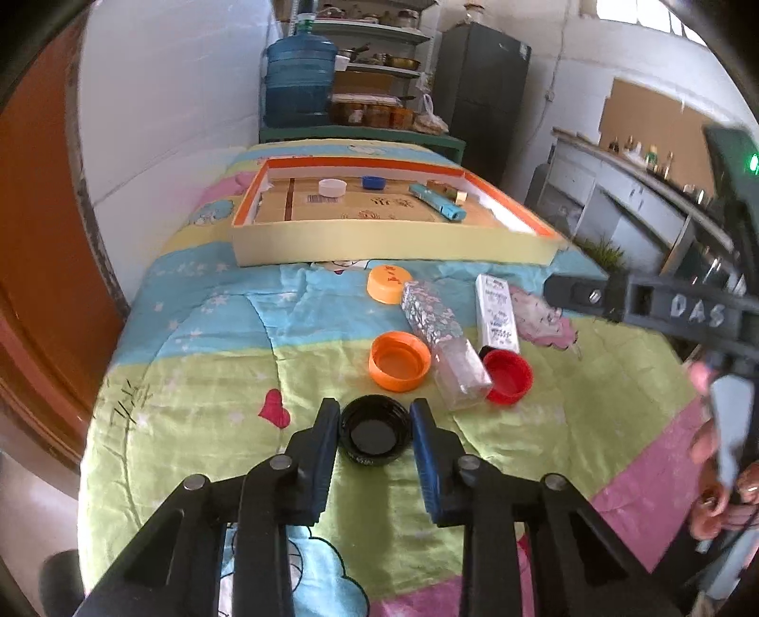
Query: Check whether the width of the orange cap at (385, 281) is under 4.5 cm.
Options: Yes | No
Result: Yes
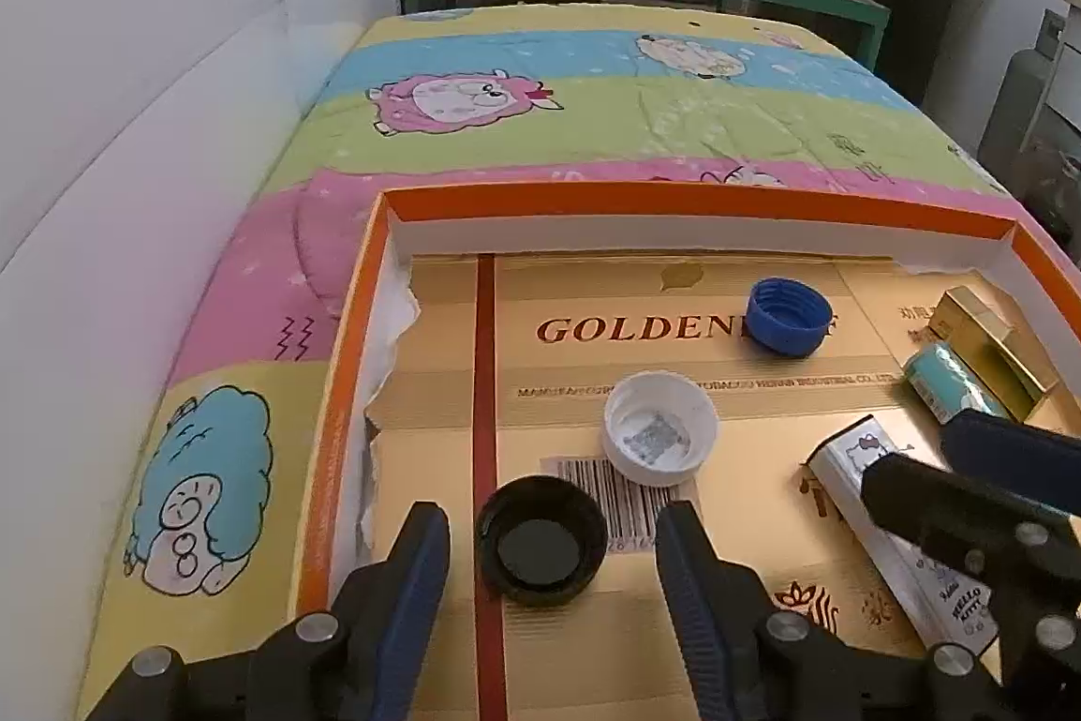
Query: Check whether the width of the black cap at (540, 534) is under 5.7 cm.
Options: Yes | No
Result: Yes
